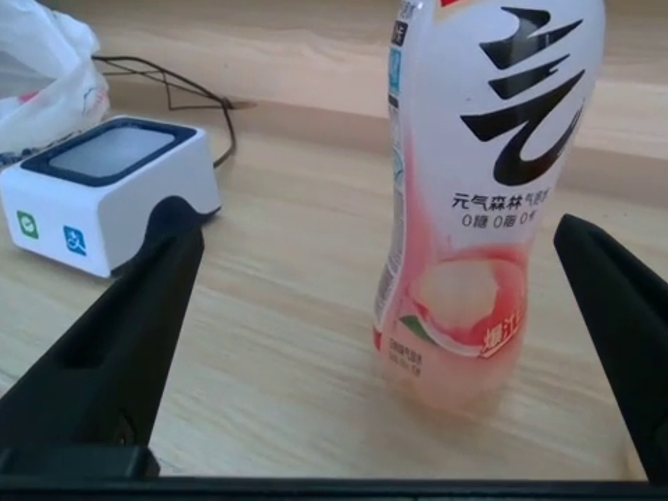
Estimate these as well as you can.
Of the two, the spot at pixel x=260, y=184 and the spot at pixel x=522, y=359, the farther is the spot at pixel x=260, y=184.
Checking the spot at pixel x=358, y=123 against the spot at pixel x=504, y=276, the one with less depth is the spot at pixel x=504, y=276.
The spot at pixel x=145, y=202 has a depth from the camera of 30.2 cm.
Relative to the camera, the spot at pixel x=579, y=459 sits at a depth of 18.7 cm.
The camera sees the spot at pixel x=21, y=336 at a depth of 26.2 cm.
